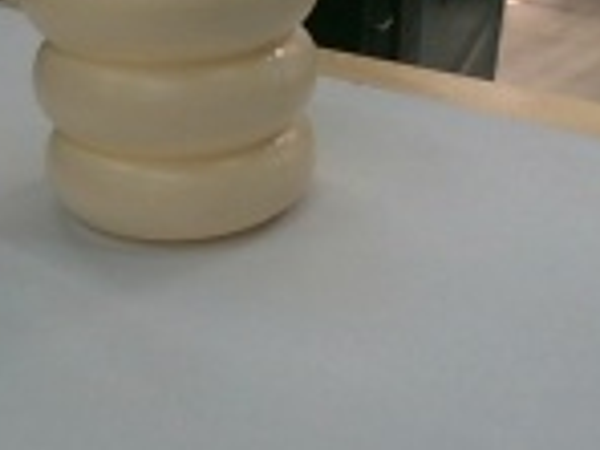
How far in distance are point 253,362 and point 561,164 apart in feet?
0.608

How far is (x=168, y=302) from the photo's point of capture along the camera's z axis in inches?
10.96

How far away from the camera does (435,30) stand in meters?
1.816

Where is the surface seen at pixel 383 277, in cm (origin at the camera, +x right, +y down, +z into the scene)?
(2.6, 1.8, 29.4)

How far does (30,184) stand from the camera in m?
0.356

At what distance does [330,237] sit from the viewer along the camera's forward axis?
1.047 ft

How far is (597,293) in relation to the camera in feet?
0.941

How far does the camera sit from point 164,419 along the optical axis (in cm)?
22.7

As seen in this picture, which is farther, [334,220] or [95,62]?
[334,220]

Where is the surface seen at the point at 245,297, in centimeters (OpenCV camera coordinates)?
(-1.8, 2.4, 28.2)

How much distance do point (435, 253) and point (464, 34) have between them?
5.781 ft

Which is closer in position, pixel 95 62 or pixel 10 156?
pixel 95 62

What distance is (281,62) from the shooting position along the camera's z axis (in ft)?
0.982

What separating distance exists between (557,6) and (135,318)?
336.1 cm

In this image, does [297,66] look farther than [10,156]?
No

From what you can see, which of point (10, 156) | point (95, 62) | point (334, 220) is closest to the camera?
point (95, 62)

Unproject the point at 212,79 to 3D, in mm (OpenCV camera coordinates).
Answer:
(-29, -46, 286)

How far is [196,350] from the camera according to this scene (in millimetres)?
256

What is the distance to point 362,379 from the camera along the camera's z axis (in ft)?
0.802

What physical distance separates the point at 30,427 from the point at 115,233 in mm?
101

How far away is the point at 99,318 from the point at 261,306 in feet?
0.167

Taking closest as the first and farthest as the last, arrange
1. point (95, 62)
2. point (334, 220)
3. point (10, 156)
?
point (95, 62) → point (334, 220) → point (10, 156)

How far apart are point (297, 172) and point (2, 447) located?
151 mm
